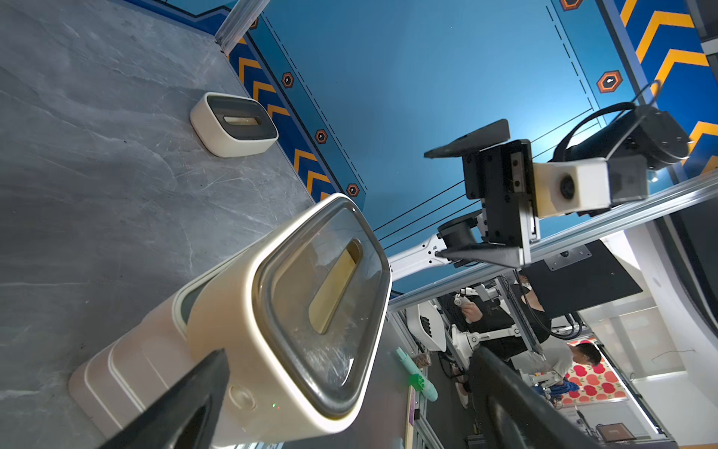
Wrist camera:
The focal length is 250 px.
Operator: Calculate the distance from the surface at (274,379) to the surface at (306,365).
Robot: roughly 0.7 inches
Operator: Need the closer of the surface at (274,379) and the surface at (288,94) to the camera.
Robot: the surface at (274,379)
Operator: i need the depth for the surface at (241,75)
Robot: roughly 33.5 inches
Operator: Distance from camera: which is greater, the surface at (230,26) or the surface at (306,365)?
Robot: the surface at (230,26)
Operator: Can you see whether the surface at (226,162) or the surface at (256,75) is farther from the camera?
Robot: the surface at (256,75)
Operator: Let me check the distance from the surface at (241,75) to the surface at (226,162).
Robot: roughly 17.0 inches
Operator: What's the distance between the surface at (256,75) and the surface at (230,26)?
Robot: roughly 5.6 inches
